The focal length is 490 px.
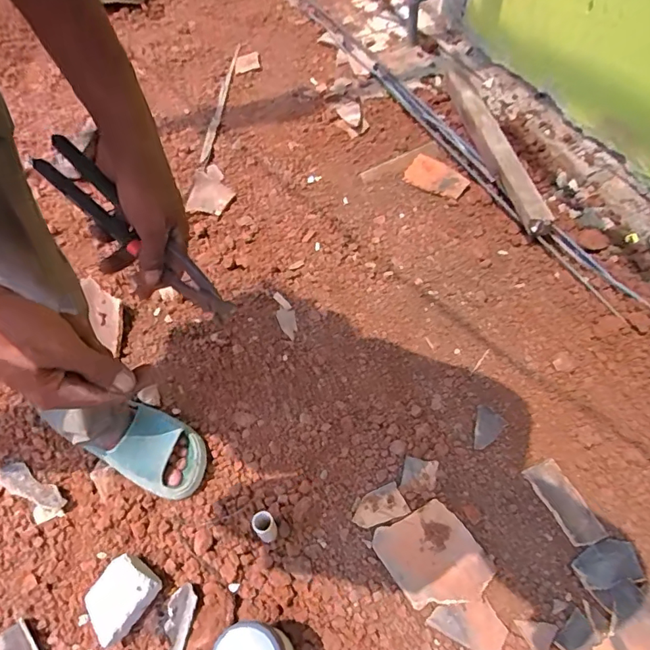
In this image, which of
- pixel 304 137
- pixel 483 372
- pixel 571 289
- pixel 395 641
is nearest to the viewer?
pixel 395 641

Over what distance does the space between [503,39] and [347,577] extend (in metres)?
1.379

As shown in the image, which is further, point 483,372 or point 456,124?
point 456,124

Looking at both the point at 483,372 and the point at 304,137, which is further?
the point at 304,137

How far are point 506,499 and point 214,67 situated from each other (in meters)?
1.427

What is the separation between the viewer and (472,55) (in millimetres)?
1465

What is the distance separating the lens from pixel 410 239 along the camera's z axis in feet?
3.838

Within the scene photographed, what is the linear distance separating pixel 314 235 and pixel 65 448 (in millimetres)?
699

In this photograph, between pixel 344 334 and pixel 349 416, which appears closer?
pixel 349 416

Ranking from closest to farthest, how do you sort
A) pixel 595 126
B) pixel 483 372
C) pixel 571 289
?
pixel 483 372 < pixel 571 289 < pixel 595 126

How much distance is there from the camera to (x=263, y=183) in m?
1.289

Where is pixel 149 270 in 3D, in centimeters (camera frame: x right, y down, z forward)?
(-16.5, -5.0, 46.1)

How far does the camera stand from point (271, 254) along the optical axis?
1143 millimetres

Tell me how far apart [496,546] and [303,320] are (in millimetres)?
549

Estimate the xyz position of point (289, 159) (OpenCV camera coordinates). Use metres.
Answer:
(-0.096, -0.427, 1.332)

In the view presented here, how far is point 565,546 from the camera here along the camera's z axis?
759mm

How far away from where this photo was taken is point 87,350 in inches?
14.64

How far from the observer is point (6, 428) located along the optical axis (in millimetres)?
896

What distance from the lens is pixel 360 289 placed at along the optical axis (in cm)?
108.5

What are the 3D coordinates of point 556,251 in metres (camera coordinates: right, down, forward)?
(0.497, -0.153, 1.101)

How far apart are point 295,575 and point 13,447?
568 mm

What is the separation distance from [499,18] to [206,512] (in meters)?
1.417

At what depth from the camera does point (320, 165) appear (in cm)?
132.5
